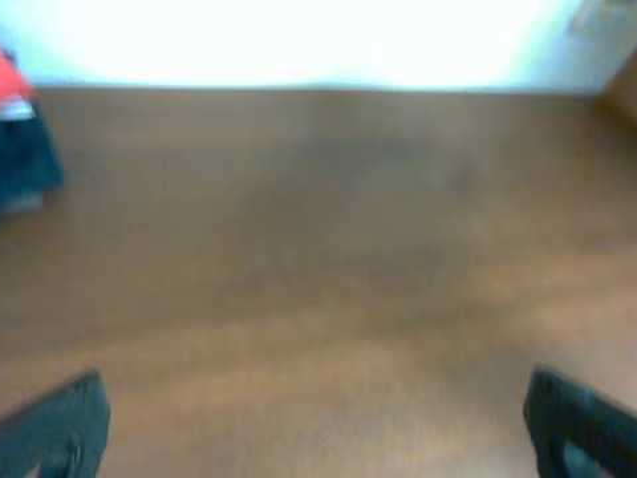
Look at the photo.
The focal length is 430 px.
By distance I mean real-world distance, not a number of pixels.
How distant is the spot at pixel (195, 33) from the spot at pixel (512, 201)?
=> 529 mm.
Camera-to-spot at pixel (268, 167) range?
=> 568 mm.
How far is the spot at pixel (516, 448) to the spot at pixel (268, 167)?
=> 417 mm.
